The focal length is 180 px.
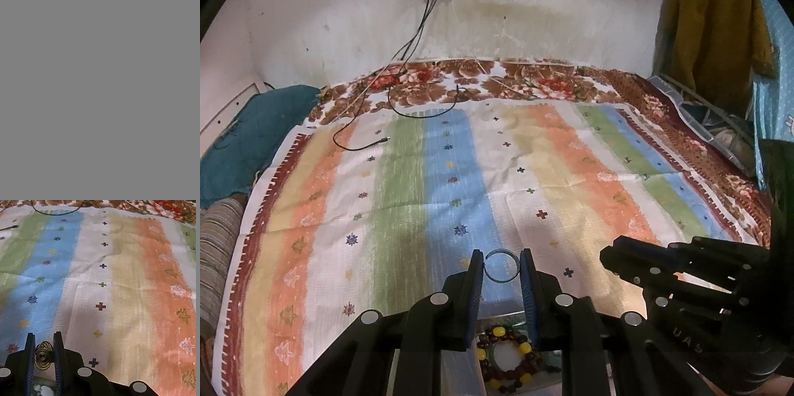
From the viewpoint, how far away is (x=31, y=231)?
0.519 metres

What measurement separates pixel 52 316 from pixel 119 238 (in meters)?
0.330

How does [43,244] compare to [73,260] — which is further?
[43,244]

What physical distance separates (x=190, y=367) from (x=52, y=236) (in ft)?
1.628

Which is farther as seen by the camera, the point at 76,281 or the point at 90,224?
the point at 90,224

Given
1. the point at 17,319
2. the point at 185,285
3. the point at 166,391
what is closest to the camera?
the point at 166,391

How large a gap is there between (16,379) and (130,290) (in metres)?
0.337

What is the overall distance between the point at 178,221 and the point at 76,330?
64.2 centimetres

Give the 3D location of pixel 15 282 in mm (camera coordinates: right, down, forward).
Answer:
(-187, -36, 371)

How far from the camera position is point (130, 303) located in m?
0.361

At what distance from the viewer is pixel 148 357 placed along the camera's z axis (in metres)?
0.294

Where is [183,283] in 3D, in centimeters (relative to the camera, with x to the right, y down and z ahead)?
(22.5, -3.6, 42.2)

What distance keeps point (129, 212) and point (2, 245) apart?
50.0 cm

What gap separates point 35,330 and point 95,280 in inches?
6.74

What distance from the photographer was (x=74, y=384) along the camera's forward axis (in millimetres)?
73

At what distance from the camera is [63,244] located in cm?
48.2

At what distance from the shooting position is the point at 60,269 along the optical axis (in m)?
0.411

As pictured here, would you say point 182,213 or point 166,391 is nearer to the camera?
point 166,391

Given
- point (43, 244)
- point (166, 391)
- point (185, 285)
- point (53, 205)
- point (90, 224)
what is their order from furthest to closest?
point (53, 205) > point (90, 224) > point (43, 244) > point (185, 285) > point (166, 391)

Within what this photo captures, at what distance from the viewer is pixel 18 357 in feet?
0.276

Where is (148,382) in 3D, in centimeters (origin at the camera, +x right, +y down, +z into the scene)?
(9.1, 13.5, 26.4)

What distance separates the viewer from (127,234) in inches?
21.00

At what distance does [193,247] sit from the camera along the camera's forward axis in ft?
1.797
